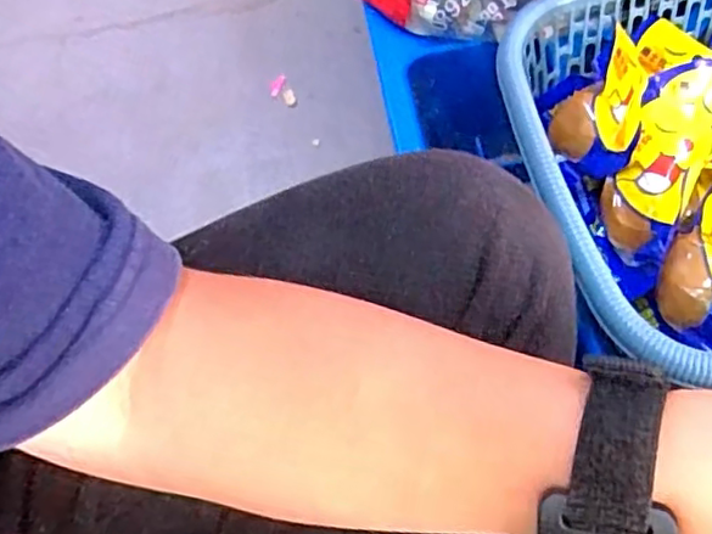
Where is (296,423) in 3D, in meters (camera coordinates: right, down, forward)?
(-0.016, 0.046, 0.232)

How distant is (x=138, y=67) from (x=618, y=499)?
2.152ft

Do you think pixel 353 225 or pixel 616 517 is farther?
pixel 353 225

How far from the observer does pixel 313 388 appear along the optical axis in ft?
0.773

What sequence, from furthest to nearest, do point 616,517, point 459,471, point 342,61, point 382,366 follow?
point 342,61
point 382,366
point 459,471
point 616,517

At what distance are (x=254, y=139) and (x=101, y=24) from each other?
0.751 ft

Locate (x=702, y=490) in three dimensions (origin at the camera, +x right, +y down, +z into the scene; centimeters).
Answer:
(8.9, 5.7, 18.2)

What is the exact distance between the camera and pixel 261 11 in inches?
29.15

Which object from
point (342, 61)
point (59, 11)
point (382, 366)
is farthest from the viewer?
point (59, 11)

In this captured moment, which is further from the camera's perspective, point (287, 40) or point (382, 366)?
point (287, 40)

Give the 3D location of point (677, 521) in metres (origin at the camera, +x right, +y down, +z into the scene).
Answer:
(0.083, 0.065, 0.185)

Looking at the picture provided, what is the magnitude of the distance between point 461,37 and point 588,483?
1.222 feet

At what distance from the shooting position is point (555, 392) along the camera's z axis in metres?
0.215

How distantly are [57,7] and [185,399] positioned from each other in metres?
0.658

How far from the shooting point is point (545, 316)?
27.8 cm

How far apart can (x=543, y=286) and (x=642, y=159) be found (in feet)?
0.408

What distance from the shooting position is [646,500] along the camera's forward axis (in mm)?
186

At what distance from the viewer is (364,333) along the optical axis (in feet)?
0.815

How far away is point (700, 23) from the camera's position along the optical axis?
1.417 ft

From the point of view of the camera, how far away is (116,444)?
0.255m

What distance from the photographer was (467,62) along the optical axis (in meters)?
0.493

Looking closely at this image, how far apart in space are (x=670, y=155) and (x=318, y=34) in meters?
0.446

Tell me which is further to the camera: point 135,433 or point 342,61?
point 342,61
